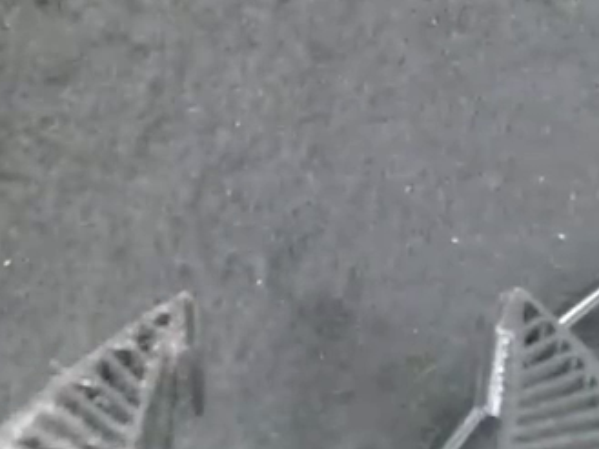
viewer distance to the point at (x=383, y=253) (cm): 15.5
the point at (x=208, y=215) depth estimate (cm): 15.5
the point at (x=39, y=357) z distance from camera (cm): 14.9
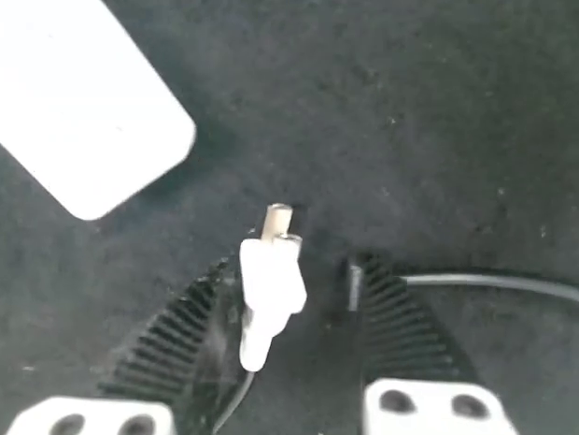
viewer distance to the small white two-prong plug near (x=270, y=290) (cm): 10.7
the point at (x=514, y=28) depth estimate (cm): 10.1
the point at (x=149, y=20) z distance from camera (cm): 9.1
